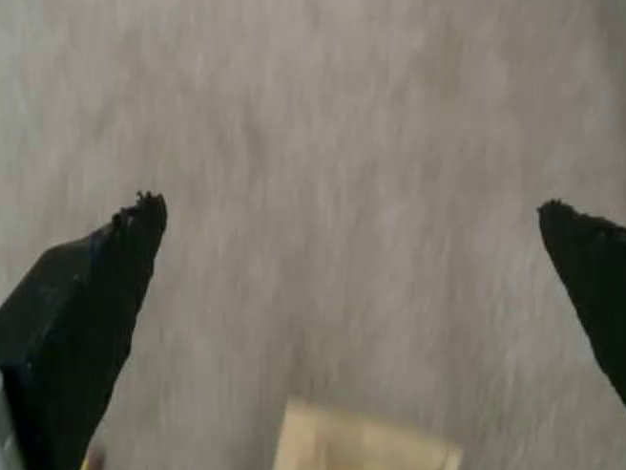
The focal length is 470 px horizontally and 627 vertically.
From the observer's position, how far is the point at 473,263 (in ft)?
1.012

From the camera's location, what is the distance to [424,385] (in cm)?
27.5

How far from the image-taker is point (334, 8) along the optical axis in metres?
0.392

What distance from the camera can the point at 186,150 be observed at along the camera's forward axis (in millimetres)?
325

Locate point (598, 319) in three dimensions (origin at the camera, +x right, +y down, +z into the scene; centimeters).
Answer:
(6.5, 1.4, 10.4)

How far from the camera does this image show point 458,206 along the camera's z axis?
32.5 centimetres

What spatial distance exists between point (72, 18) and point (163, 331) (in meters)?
0.220

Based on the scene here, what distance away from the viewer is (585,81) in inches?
15.04

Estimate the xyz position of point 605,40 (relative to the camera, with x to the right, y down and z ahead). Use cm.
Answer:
(26.0, -13.0, 40.3)

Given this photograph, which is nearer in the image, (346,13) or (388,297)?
(388,297)

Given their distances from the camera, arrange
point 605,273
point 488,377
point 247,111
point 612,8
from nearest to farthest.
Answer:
point 605,273 < point 488,377 < point 247,111 < point 612,8

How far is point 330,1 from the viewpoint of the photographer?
1.294 ft

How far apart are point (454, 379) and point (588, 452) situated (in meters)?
0.081

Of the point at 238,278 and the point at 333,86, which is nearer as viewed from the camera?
the point at 238,278

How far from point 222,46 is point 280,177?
4.13 inches

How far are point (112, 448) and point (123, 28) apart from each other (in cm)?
24.2

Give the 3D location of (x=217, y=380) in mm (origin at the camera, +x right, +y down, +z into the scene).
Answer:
(-55, 62, 267)

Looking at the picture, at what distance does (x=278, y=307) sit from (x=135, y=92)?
0.547ft

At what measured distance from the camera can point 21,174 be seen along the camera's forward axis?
12.10 inches

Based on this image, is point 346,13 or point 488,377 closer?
point 488,377

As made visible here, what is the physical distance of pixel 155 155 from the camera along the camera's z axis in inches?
12.68

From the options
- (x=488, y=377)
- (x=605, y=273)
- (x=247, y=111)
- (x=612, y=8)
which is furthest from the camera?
(x=612, y=8)

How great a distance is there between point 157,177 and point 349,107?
145mm
